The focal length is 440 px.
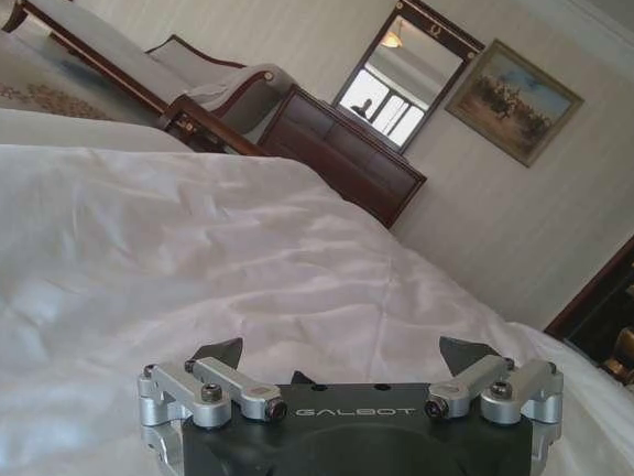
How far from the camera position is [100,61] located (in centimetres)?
297.5

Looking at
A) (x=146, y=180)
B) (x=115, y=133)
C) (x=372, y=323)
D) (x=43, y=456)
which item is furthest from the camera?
(x=115, y=133)

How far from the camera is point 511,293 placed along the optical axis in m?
3.519

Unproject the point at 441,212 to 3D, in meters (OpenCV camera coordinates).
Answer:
(1.005, -0.206, 3.497)

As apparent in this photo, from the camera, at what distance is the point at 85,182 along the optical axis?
1.417ft

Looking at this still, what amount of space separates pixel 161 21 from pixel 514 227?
3312mm

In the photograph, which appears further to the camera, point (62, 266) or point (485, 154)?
point (485, 154)

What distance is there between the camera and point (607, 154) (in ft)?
10.606

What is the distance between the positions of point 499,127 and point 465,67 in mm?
517

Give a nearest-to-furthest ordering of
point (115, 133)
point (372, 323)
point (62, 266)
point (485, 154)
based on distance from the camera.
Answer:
point (62, 266) < point (372, 323) < point (115, 133) < point (485, 154)

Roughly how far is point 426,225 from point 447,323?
2.637 meters

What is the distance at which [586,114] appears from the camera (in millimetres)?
3208

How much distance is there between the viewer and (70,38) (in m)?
2.973

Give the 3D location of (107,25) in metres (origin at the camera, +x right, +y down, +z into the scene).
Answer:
(-1.663, -1.680, 3.464)

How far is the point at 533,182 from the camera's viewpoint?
334.9 cm

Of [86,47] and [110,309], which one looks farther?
[86,47]

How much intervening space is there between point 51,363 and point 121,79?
3.157m

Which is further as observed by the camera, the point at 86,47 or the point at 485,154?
the point at 485,154

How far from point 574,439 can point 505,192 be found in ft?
9.436

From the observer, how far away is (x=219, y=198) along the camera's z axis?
2.296 ft

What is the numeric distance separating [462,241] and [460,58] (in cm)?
139.7

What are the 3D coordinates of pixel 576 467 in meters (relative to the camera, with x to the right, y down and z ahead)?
(0.421, 0.373, 0.691)

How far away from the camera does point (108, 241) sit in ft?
1.360
